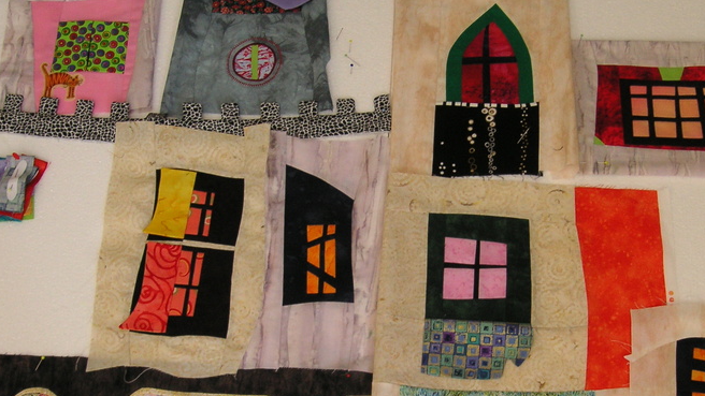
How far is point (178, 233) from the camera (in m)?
1.473
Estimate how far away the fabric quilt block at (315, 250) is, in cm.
147.2
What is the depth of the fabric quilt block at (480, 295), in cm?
145.1
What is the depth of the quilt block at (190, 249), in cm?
147.6
